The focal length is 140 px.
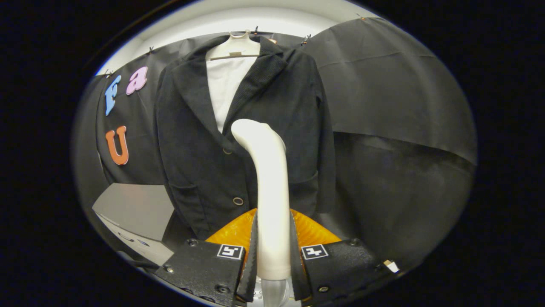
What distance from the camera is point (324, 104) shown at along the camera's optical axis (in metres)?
0.294

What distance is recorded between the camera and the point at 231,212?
266mm

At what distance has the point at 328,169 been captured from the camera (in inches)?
12.94

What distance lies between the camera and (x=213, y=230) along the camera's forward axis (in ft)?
0.864

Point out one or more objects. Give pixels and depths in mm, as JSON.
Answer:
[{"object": "soft jacket", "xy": [200, 140], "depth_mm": 228}]

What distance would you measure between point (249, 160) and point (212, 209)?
154mm

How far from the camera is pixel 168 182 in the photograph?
10.13 inches

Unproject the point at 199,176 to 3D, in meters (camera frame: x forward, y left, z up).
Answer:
(0.240, 0.154, -0.047)

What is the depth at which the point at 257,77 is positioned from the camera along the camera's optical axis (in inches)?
8.57

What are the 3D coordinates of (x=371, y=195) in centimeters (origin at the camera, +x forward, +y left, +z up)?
(44.9, -39.5, -18.8)

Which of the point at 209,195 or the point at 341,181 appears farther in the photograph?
the point at 341,181

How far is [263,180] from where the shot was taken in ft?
0.416

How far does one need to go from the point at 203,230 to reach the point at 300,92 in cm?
43.8

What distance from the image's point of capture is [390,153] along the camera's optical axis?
350 millimetres

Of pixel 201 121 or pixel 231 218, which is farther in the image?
pixel 231 218

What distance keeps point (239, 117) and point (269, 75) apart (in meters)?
0.114

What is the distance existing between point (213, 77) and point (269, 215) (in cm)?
29.5
